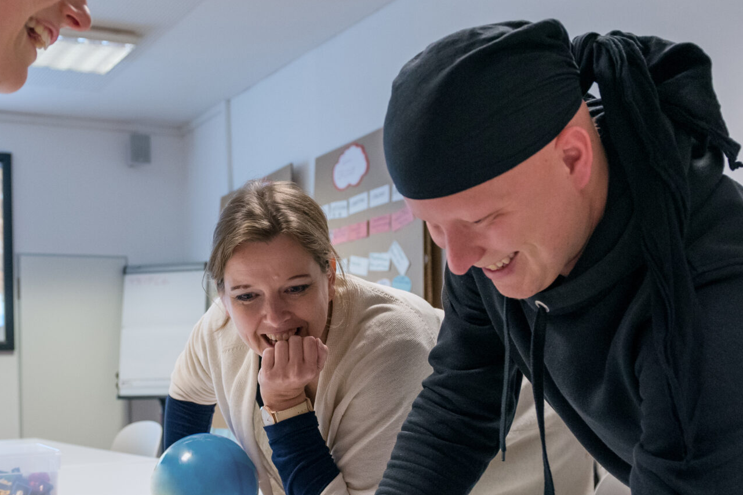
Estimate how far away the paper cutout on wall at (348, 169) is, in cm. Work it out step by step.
Edges: (363, 147), (337, 189)
Actual size ≈ 27.5 cm
Size in pixels = √((363 − 337)² + (189 − 147)²) = 49 px
Focal length ≈ 910 px
Distance from the camera = focal length × actual size ÷ size in pixels = 910 × 27.5 ÷ 49 = 510.7 cm
